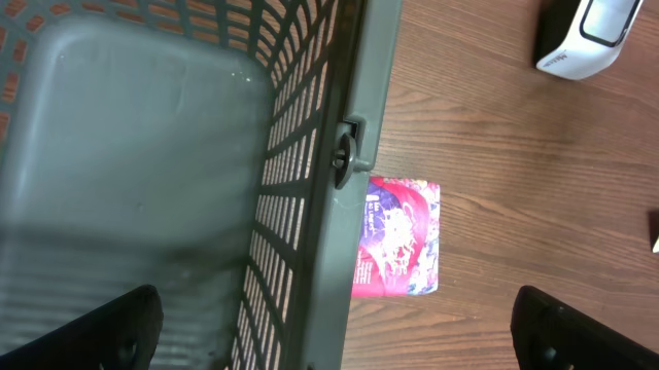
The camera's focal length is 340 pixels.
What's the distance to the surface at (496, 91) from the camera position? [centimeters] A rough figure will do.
47

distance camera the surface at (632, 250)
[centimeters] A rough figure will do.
52

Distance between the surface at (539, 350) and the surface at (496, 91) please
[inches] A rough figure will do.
19

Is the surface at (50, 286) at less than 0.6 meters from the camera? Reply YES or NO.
YES

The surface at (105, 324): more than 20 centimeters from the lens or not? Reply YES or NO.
NO

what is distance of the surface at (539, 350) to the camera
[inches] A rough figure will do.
3

